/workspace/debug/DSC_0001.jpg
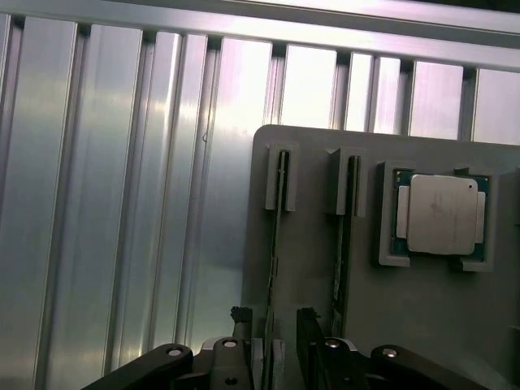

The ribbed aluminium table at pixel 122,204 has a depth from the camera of 0.189m.
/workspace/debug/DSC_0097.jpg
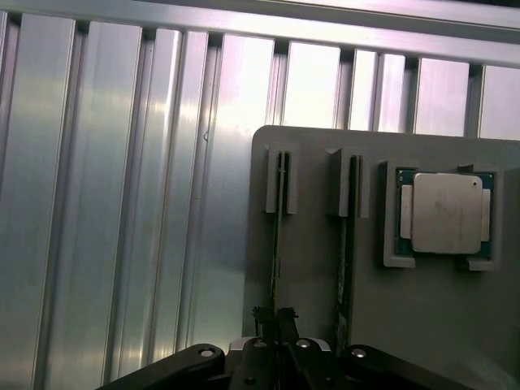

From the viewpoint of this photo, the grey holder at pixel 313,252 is 0.181m away.
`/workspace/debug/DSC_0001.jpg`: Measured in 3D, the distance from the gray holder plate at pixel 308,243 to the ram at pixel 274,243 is 0.025m.
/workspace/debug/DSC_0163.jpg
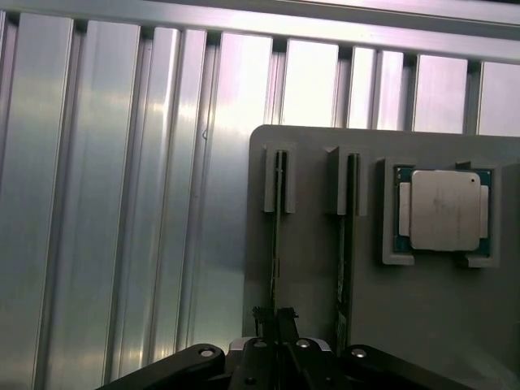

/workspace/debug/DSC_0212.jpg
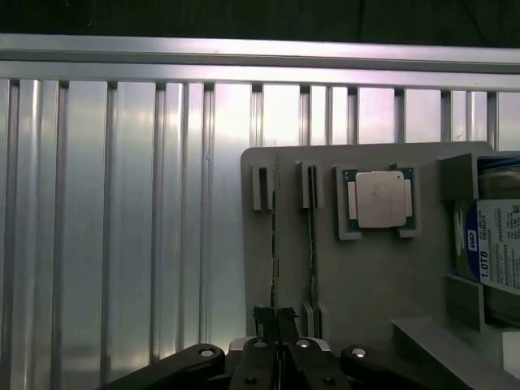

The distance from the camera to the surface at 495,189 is 0.210m.
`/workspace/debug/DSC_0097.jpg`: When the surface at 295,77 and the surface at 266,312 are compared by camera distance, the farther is the surface at 295,77.
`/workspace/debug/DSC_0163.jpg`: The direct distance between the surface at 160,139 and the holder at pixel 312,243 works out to 0.107m.
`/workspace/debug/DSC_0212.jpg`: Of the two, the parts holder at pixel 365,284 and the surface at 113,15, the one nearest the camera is the parts holder at pixel 365,284.
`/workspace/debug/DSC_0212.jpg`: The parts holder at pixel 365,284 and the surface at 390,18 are 1.211m apart.
